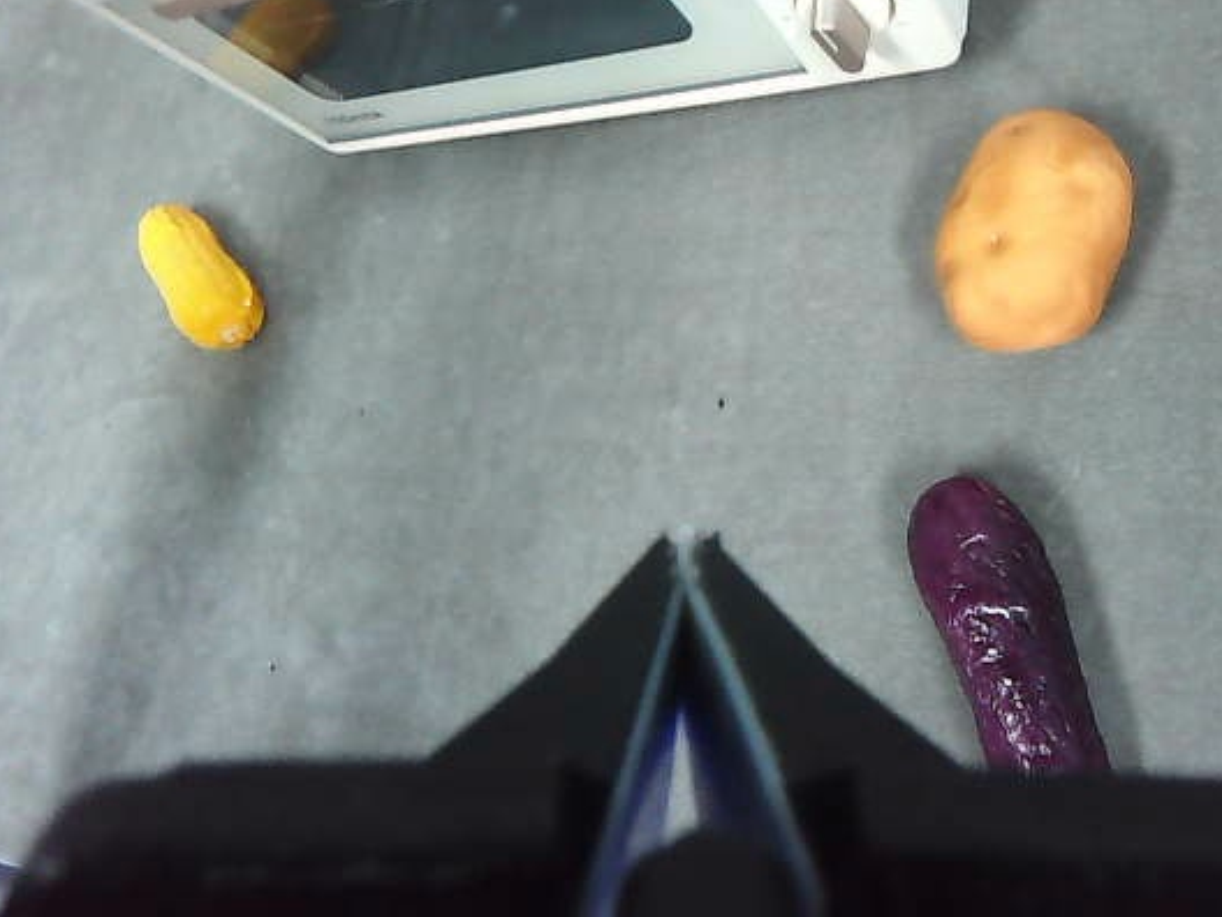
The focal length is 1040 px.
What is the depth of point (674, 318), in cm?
48.5
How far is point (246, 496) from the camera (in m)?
0.583
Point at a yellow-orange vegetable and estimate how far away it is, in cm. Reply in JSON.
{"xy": [1033, 235], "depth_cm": 35.8}
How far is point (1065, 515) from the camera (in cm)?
37.8
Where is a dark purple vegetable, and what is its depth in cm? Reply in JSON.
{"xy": [982, 570], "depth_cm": 34.5}
